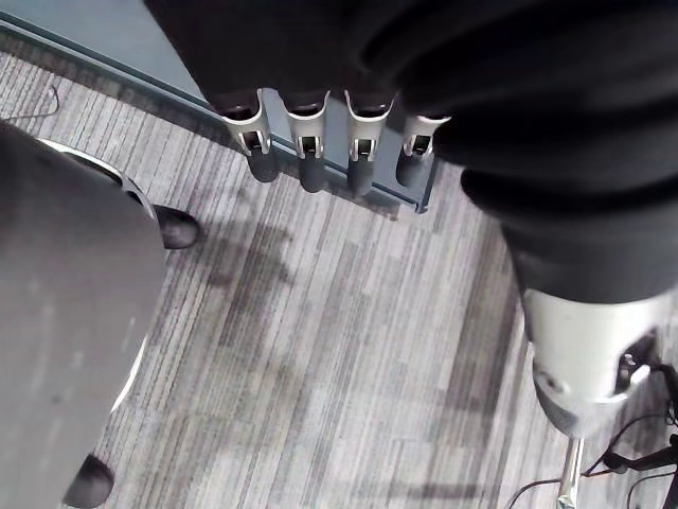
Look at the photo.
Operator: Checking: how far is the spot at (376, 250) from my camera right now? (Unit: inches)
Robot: 28.1 inches
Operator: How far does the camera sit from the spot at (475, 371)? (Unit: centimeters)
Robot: 81.8 centimeters
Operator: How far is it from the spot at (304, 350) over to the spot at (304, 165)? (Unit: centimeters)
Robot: 54.9 centimeters
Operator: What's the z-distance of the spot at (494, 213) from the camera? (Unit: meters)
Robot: 0.084 meters
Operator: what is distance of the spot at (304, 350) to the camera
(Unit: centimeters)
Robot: 65.4 centimeters
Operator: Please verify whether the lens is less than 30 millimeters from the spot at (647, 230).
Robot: No
